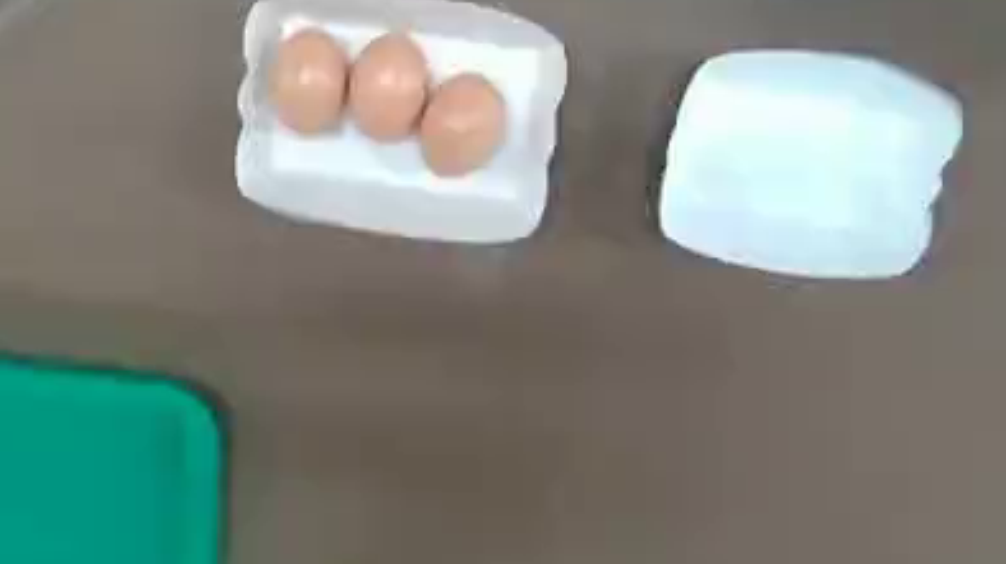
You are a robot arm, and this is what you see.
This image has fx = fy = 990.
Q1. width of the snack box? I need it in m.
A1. 0.157 metres

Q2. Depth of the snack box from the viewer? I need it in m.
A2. 0.548 metres

